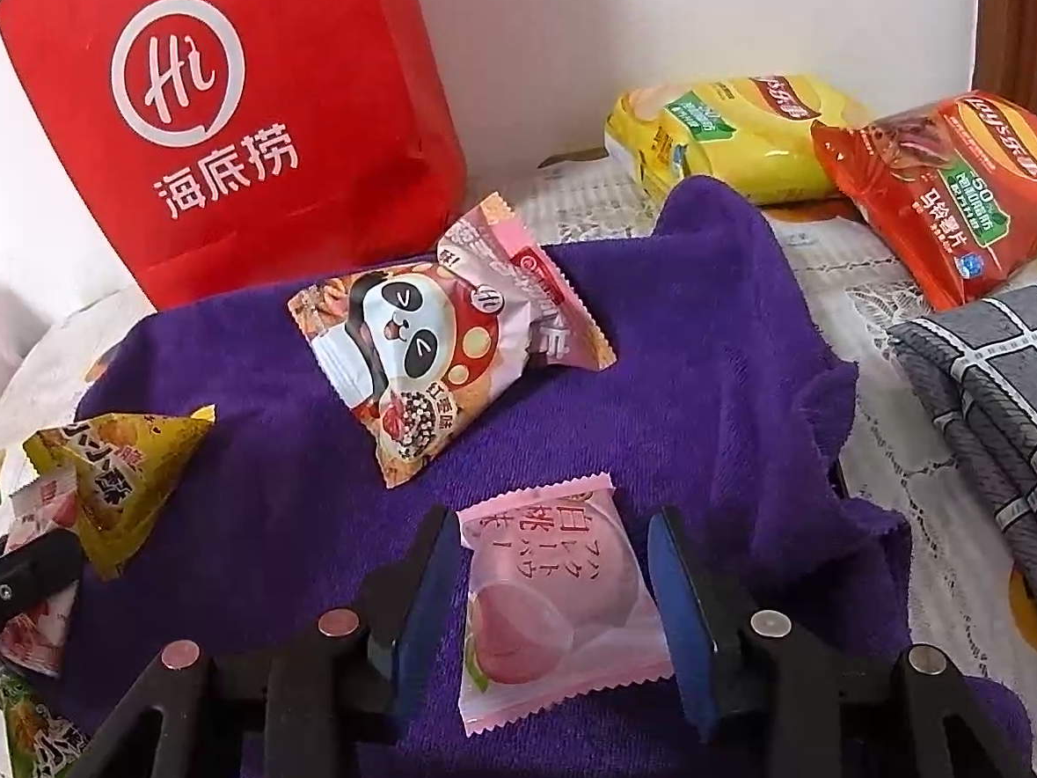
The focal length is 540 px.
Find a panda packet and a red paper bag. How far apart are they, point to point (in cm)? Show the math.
Panda packet: at (419, 344), depth: about 17.6 cm
Red paper bag: at (218, 50), depth: about 18.3 cm
Offset in the image plane: about 18.4 cm
Depth offset = 18.3 - 17.6 = 0.7 cm
Distance = sqrt(offset in the image plane^2 + depth offset^2) = sqrt(18.4^2 + 0.7^2) = 18.4 cm
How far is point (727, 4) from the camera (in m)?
0.296
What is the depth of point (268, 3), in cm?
17.4
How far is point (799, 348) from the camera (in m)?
0.147
